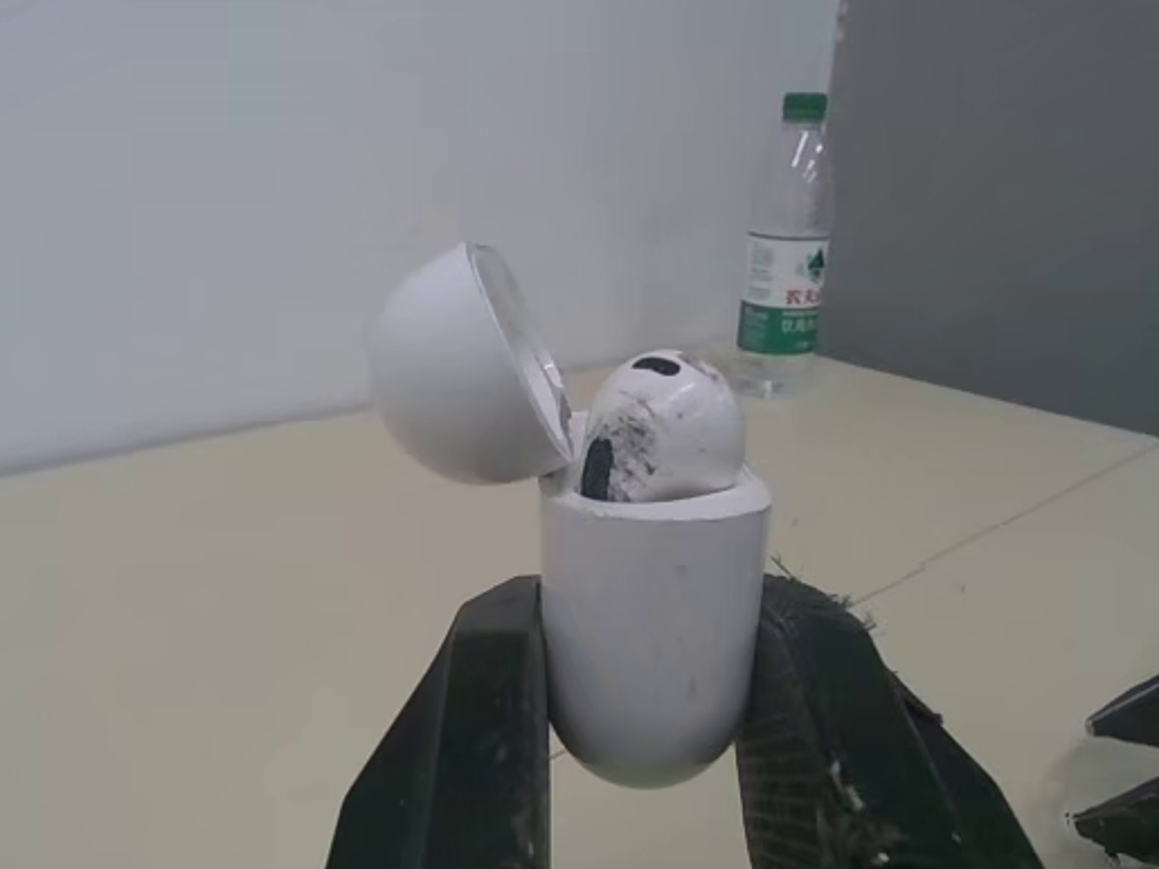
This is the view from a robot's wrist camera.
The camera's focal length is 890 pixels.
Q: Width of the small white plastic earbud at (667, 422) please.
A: 1.4cm
